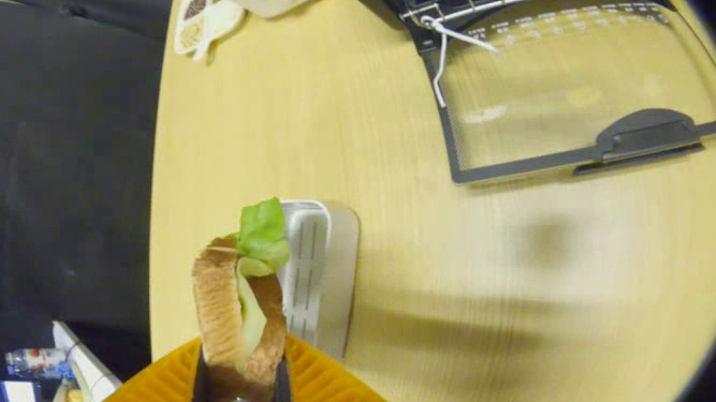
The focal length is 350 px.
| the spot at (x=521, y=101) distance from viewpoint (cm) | 22.8 |
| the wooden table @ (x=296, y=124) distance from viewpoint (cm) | 34.3 |
